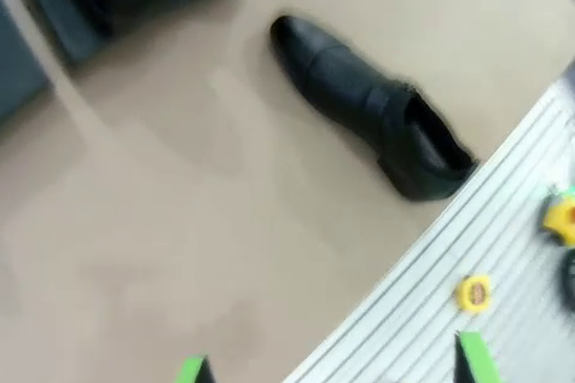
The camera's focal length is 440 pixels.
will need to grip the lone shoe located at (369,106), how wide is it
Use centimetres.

Approximately 7.6 centimetres

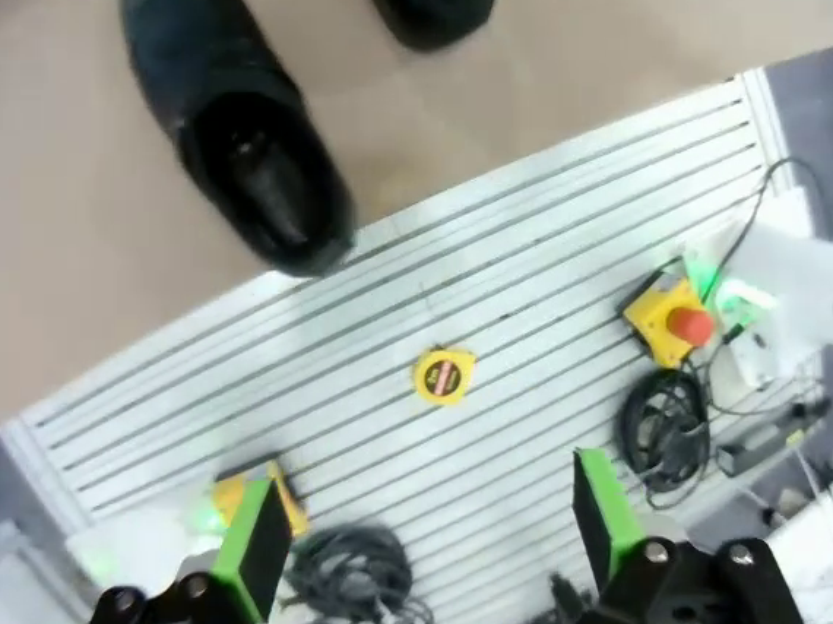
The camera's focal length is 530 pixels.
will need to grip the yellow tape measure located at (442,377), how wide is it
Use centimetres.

Approximately 6.2 centimetres

